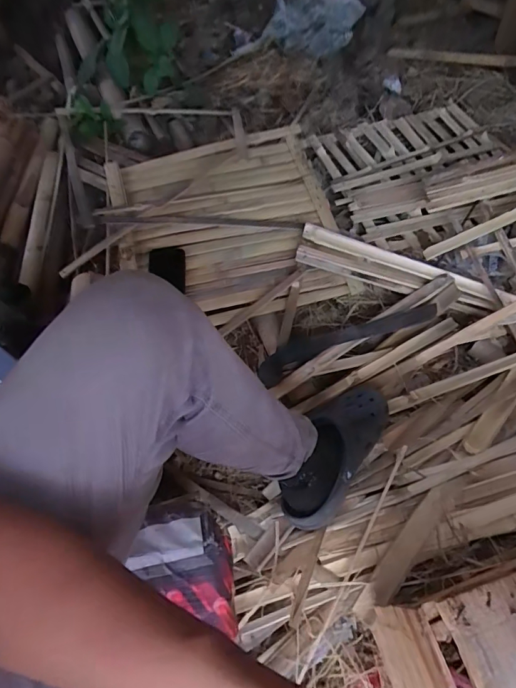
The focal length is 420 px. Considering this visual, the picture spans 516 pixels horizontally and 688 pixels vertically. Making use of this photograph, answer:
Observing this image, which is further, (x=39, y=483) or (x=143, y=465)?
(x=143, y=465)

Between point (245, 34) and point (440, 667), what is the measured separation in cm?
192.4

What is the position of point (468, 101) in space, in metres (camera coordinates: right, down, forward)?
(0.692, -0.800, 1.392)

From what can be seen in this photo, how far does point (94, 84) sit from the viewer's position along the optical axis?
1.151 m

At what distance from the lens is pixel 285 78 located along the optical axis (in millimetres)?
1463

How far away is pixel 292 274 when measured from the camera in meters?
0.927

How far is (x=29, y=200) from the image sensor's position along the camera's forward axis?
3.175 feet

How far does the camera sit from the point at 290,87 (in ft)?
4.952

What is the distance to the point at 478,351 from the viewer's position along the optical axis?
86.6cm

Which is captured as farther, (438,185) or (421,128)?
(421,128)

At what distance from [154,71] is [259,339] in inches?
34.79

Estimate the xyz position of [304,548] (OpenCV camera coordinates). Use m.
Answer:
(0.073, 0.323, 0.668)

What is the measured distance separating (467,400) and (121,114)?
1.107m

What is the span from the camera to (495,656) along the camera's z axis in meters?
0.357

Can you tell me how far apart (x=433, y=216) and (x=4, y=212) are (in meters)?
1.003

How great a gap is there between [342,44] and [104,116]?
1.059 metres

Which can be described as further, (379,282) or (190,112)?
(190,112)

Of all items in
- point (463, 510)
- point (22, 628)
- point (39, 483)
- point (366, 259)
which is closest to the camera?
point (22, 628)

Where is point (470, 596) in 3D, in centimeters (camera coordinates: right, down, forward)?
(19.1, 22.7, 38.0)

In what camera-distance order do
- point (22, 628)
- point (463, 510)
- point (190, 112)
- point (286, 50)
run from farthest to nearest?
point (286, 50)
point (190, 112)
point (463, 510)
point (22, 628)

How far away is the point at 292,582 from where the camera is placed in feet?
2.134

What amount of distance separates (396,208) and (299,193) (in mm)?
254

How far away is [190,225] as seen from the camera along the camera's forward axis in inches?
38.02
